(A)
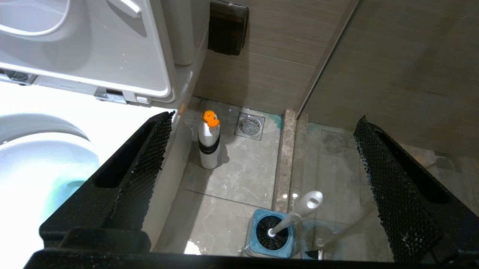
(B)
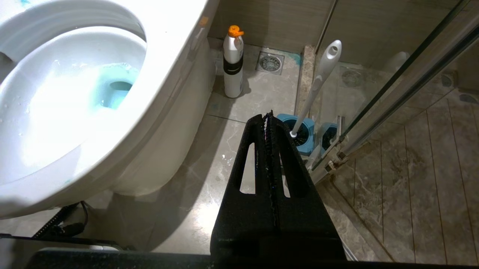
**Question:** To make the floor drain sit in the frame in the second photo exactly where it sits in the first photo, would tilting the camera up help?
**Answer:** yes

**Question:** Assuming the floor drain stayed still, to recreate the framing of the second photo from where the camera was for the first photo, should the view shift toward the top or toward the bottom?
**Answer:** toward the bottom

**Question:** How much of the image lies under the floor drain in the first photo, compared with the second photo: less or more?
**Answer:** less

